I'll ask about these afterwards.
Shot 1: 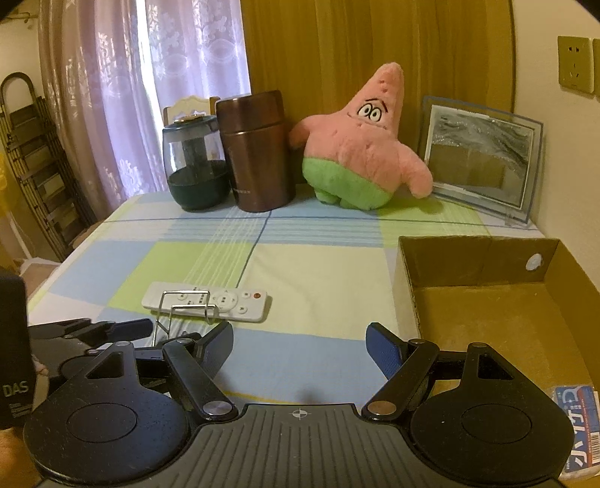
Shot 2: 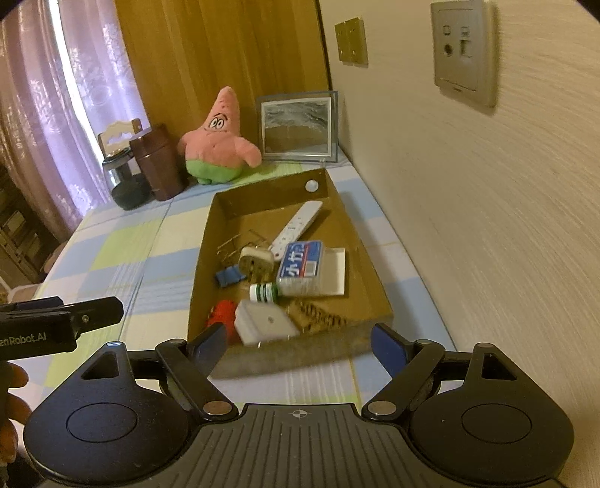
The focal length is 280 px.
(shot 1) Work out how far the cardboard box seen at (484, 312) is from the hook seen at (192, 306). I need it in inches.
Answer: 11.8
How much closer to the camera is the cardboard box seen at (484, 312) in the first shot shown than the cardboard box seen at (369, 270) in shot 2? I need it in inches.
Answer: 3.0
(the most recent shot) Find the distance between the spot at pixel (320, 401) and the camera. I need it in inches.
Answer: 10.4
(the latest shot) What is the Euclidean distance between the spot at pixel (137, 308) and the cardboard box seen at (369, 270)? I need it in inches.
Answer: 14.6
